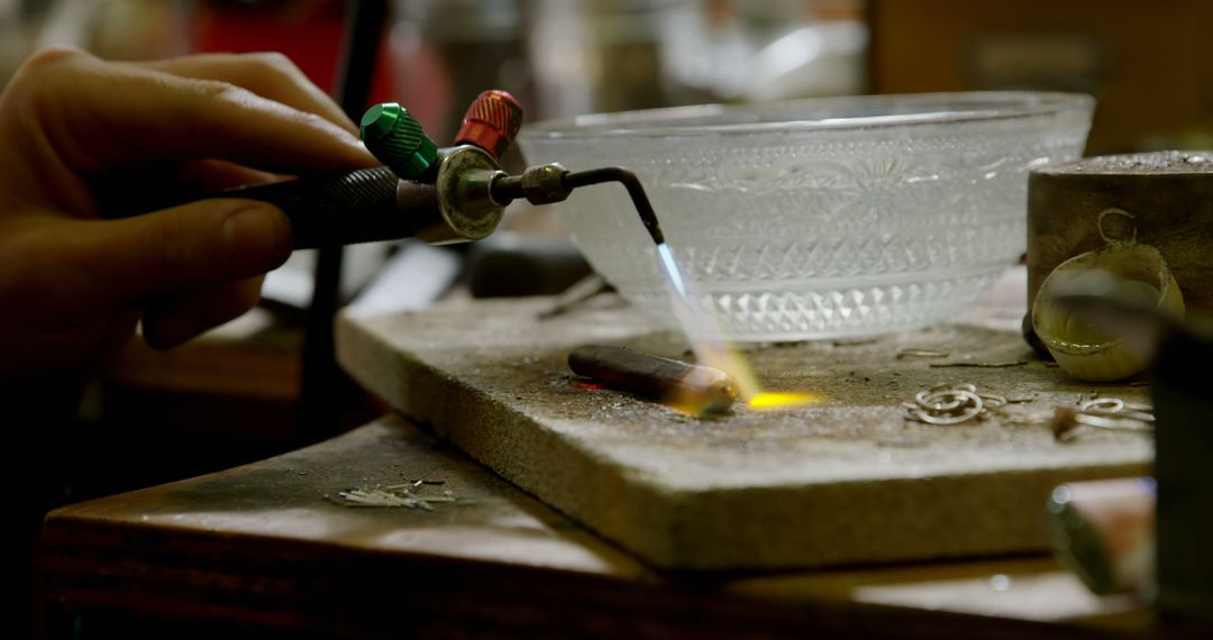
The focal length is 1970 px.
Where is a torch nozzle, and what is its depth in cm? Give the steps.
Pixel: (569, 181)
Endpoints: (495, 180), (651, 203)
Size in the image = √((651 - 495)² + (203 - 180)²) = 158 px
True size ≈ 5.0 cm
Depth = focal length × true size / size in the image = 1970 × 5.0 / 158 = 62.3 cm
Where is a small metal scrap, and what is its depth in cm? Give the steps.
Pixel: (657, 377)
Endpoints: (569, 355), (737, 398)
Size in the image = √((737 - 569)² + (398 - 355)²) = 173 px
True size ≈ 5.5 cm
Depth = focal length × true size / size in the image = 1970 × 5.5 / 173 = 62.6 cm
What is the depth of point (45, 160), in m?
0.720
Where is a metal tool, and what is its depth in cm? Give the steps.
Pixel: (427, 183)
Endpoints: (107, 212), (631, 173)
Size in the image = √((631 - 107)² + (212 - 173)²) = 525 px
True size ≈ 17.5 cm
Depth = focal length × true size / size in the image = 1970 × 17.5 / 525 = 65.7 cm
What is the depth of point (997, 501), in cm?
53.6
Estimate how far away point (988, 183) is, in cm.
71.7
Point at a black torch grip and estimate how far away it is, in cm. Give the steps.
Pixel: (345, 204)
Endpoints: (218, 195), (435, 208)
Size in the image = √((435 - 218)² + (208 - 195)²) = 217 px
True size ≈ 7.4 cm
Depth = focal length × true size / size in the image = 1970 × 7.4 / 217 = 67.2 cm
